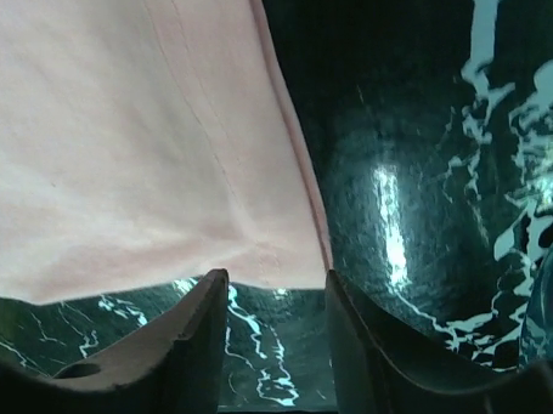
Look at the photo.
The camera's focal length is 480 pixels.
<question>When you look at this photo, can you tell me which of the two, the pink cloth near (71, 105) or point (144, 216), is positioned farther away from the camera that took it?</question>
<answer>Point (144, 216) lies farther out.</answer>
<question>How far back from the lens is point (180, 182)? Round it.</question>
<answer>It's roughly 0.16 metres from the lens.</answer>
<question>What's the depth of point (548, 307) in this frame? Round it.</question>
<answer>Somewhere near 0.16 metres.</answer>
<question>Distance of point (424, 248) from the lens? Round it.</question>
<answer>Approximately 0.17 metres.</answer>
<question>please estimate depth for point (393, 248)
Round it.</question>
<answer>Somewhere near 0.17 metres.</answer>
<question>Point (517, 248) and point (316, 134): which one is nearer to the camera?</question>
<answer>The nearer one is point (316, 134).</answer>
